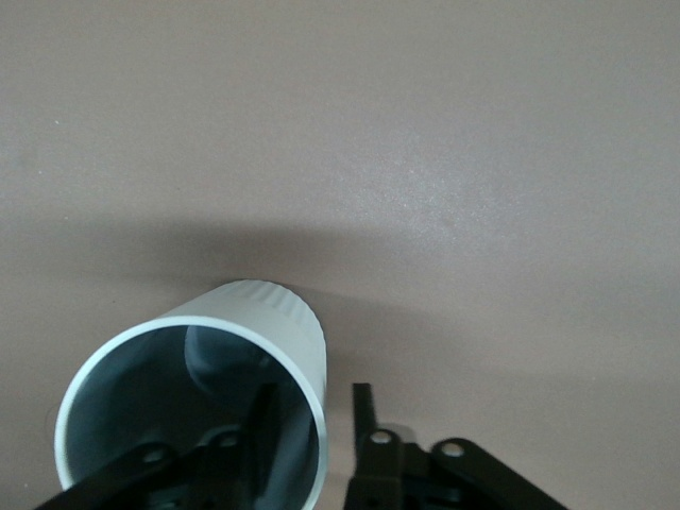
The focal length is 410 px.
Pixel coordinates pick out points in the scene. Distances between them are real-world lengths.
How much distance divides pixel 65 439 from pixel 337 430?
4.89 inches

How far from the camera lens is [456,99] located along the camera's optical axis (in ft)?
0.647

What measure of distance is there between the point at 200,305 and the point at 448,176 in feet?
0.423

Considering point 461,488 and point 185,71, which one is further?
point 185,71

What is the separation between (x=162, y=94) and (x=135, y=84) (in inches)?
0.52

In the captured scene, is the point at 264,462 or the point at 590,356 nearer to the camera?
the point at 264,462

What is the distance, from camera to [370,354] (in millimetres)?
208

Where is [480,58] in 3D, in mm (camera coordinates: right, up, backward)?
(66, 95, -196)

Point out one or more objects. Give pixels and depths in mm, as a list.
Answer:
- cup (254,319): 144 mm

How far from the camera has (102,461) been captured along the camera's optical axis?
0.142 metres

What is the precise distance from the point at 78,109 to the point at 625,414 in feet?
1.033

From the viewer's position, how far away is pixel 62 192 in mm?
199

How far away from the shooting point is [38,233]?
200mm

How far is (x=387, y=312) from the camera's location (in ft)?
0.678

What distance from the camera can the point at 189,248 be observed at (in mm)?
202

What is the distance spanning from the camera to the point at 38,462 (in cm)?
21.1

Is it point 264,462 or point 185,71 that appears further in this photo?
point 185,71

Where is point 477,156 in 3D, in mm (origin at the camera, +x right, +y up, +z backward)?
(66, 49, -200)
